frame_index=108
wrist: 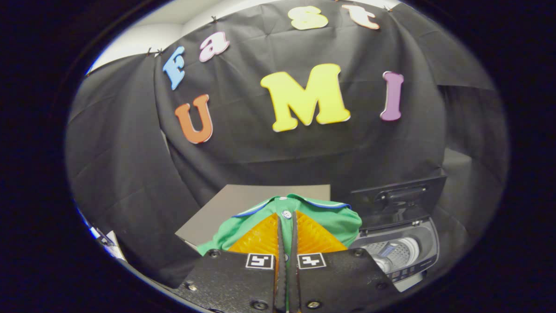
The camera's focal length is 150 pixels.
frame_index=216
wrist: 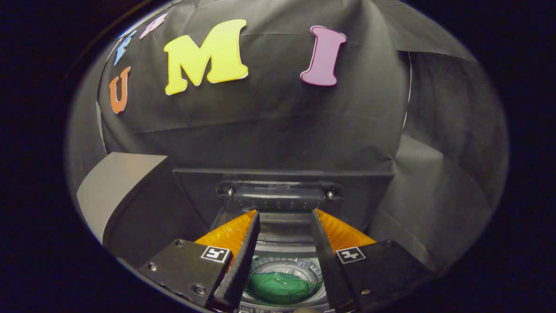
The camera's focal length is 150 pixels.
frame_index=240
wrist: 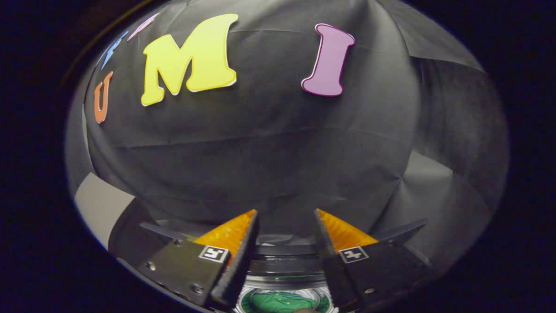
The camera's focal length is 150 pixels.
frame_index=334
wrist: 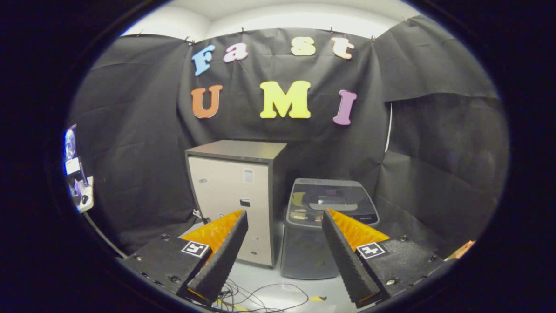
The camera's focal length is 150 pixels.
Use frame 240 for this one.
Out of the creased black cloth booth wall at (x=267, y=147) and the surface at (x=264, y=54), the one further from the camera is the creased black cloth booth wall at (x=267, y=147).
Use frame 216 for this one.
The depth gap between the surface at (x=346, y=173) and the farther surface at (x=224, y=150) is 41.9cm.
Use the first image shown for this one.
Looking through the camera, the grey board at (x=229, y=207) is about 37.9cm away.
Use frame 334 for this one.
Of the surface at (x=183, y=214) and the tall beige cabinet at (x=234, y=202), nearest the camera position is the tall beige cabinet at (x=234, y=202).
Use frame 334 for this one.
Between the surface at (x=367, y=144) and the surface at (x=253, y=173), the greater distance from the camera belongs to the surface at (x=367, y=144).
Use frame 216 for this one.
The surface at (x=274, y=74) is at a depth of 44.8cm.
